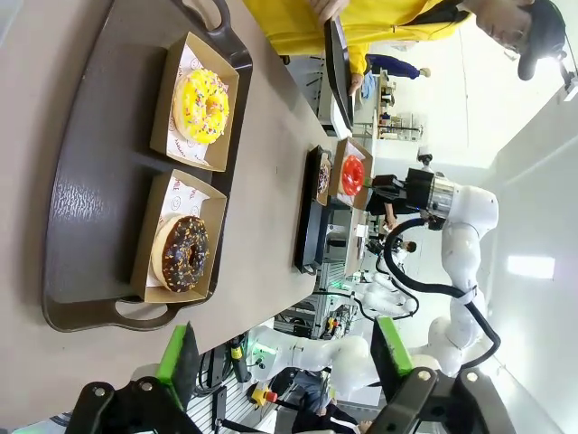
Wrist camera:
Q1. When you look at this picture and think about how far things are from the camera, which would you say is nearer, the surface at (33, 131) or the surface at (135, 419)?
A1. surface at (135, 419)

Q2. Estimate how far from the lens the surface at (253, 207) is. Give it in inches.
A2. 24.4

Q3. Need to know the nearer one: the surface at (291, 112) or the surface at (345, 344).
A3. surface at (291, 112)

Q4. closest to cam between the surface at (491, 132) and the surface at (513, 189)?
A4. surface at (513, 189)

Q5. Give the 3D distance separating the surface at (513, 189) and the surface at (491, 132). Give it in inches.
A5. 38.4

